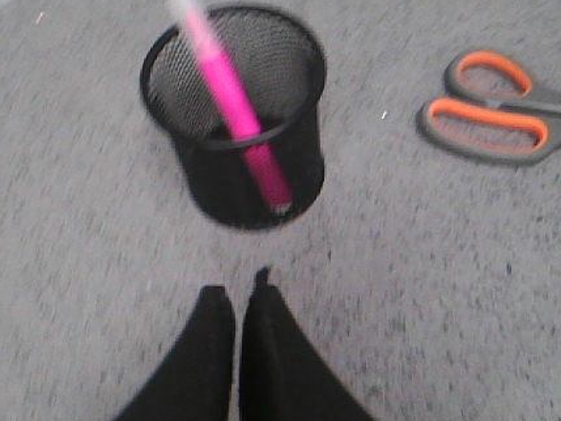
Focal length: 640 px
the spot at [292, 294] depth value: 13.5 inches
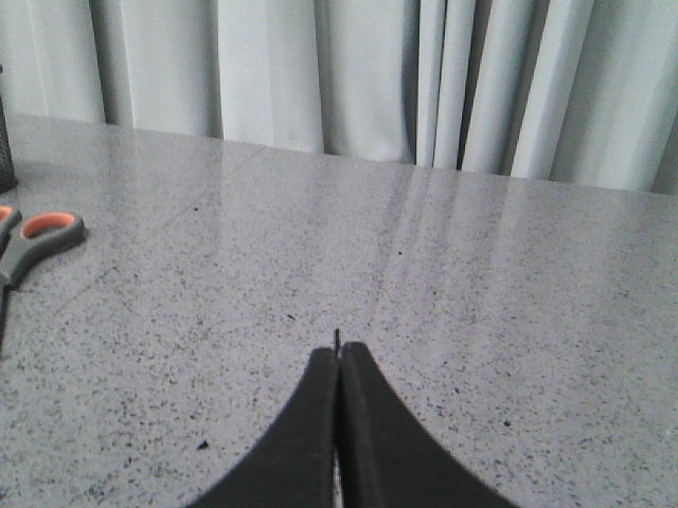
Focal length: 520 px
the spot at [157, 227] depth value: 15.5 inches
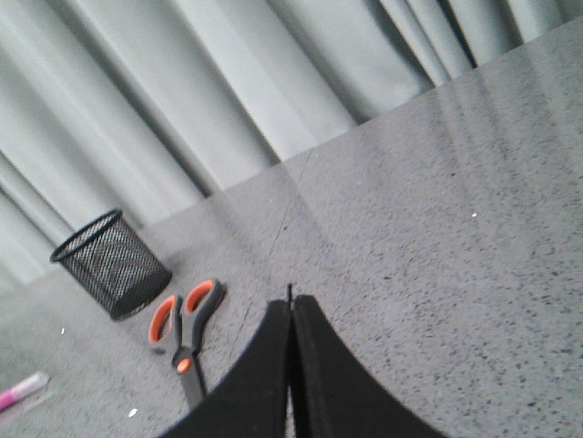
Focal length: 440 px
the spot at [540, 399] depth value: 7.1 inches
